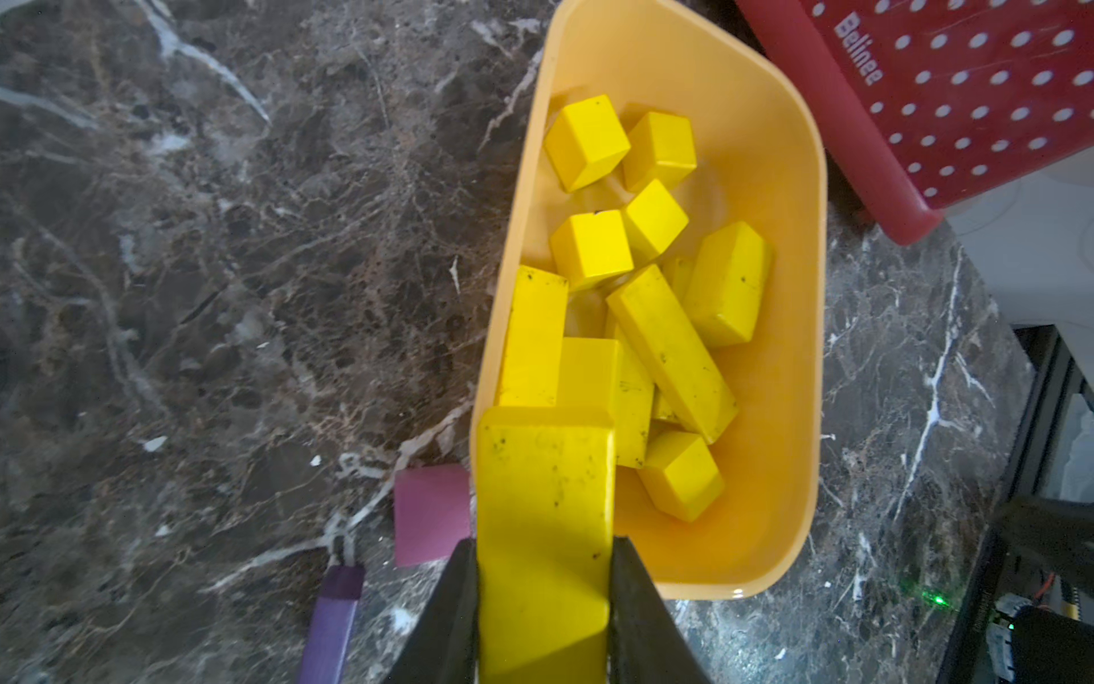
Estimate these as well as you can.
### What is the camera-relative position of the yellow bar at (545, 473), in centimeters, with the axes x right, y down, z forward?
(0.1, 2.6, 8.0)

